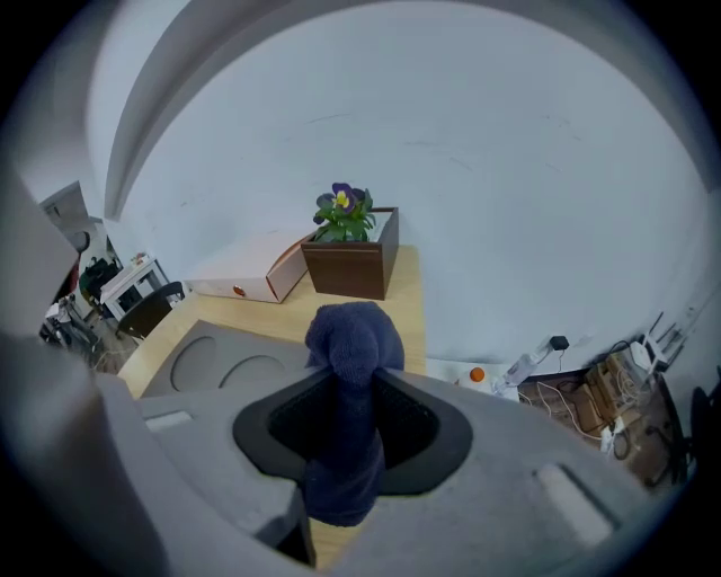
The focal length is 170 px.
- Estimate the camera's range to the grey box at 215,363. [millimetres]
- 149 mm.
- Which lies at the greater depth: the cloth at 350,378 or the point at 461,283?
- The point at 461,283.
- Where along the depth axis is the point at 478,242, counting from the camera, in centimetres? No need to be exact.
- 35 cm.
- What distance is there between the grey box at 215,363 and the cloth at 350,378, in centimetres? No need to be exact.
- 17 cm.
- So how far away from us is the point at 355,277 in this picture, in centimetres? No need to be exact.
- 26 cm.
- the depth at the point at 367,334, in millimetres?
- 103 mm.
